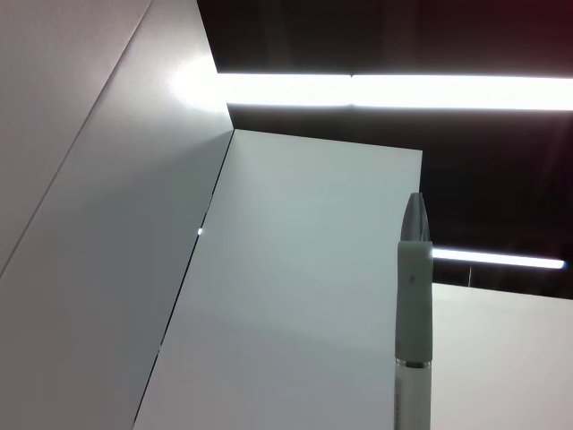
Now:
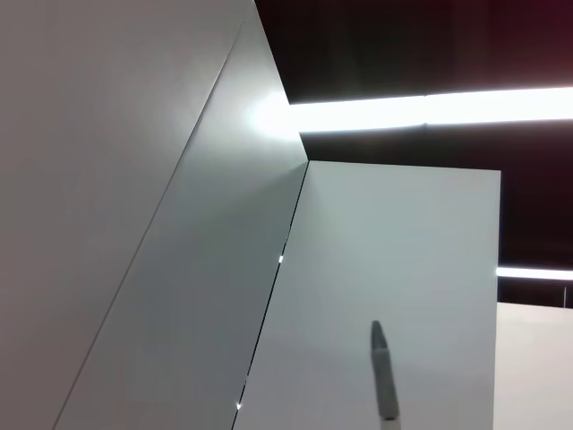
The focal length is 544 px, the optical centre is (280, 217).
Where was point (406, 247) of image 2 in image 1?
[328, 222]
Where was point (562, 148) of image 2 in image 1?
[477, 135]
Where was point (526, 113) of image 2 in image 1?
[447, 99]
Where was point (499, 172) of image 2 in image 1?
[420, 152]
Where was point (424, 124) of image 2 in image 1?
[351, 105]
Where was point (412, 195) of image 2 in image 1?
[336, 170]
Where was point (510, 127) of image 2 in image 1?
[431, 112]
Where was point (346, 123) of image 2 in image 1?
[275, 97]
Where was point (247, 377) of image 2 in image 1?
[160, 347]
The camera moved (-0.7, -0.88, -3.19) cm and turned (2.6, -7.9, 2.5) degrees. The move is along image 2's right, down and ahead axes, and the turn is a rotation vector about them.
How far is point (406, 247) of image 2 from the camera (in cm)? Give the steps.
Same point in image 1: (328, 222)
Lens distortion: small
Corrected for the turn = (328, 222) rotated by (-2.6, 7.9, -2.5) degrees = (406, 243)
Disparity in y = 243 - 247 = -4 px, too small to triangulate
Depth ≈ 105.1 cm
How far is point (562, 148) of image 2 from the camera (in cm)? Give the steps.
Same point in image 1: (477, 135)
Lens distortion: small
Corrected for the turn = (477, 135) rotated by (-2.6, 7.9, -2.5) degrees = (562, 145)
Disparity in y = 145 - 148 = -3 px, too small to triangulate
Depth ≈ 339.5 cm
